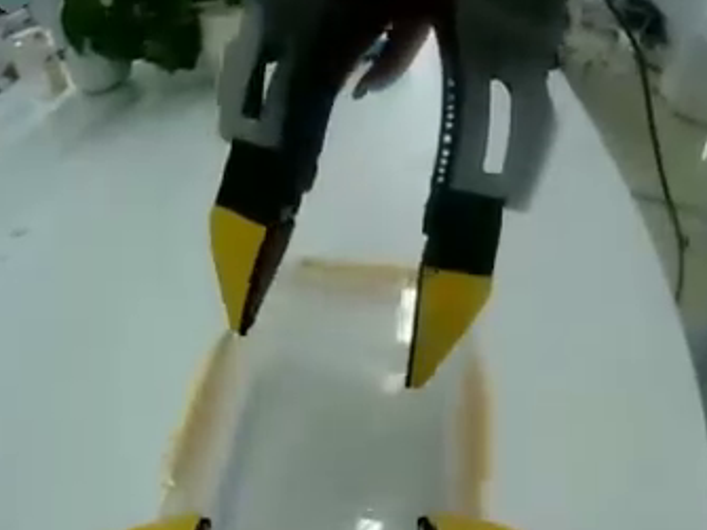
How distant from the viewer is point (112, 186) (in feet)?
1.33

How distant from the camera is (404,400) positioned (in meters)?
0.24

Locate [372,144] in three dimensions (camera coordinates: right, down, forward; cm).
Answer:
(2.1, -12.3, 44.8)

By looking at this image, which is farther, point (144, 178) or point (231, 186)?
point (144, 178)

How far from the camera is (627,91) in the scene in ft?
9.19

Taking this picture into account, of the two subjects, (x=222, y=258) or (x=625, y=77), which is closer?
(x=222, y=258)

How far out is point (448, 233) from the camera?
0.13 meters

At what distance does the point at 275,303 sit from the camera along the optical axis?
0.29 metres

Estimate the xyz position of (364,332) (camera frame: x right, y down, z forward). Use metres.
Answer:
(0.007, 0.042, 0.278)

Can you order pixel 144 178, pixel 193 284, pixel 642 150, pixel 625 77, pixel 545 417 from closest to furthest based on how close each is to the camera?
pixel 545 417 → pixel 193 284 → pixel 144 178 → pixel 642 150 → pixel 625 77

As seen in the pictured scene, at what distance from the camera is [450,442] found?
22.5cm

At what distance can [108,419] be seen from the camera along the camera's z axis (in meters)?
0.23

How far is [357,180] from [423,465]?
0.851 ft

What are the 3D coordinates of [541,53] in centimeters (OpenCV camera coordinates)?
(5.2, -5.8, 10.5)

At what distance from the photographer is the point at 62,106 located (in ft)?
1.99

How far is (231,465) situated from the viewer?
21.2 centimetres

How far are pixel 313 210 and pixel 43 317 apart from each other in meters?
0.23

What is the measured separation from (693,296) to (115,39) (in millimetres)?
1942

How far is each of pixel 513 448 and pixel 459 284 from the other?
144mm

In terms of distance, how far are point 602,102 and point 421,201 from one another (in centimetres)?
298.4

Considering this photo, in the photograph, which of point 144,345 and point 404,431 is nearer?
point 404,431

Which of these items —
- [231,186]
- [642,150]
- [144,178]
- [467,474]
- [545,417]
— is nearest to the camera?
[231,186]

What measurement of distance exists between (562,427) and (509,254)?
144 mm
